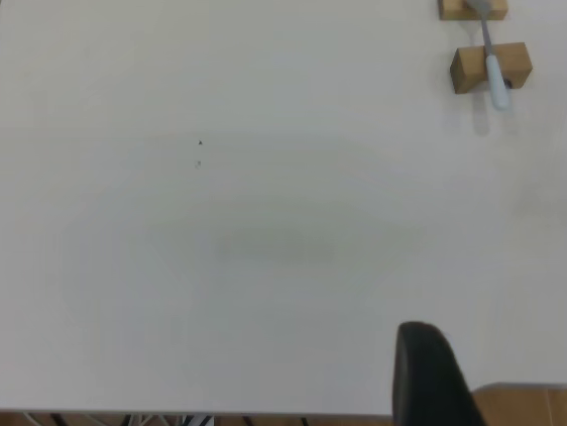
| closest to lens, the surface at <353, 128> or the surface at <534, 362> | the surface at <534, 362> |
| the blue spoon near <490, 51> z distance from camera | 55.8 centimetres |
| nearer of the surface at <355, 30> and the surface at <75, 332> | the surface at <75, 332> |
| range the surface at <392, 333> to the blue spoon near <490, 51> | 26.9 centimetres |
